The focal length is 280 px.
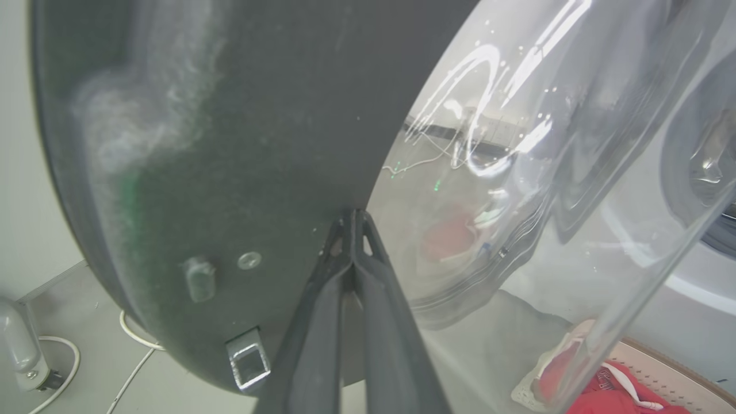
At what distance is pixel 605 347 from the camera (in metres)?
0.45

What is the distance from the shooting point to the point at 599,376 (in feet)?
1.50

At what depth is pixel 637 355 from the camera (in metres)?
0.42
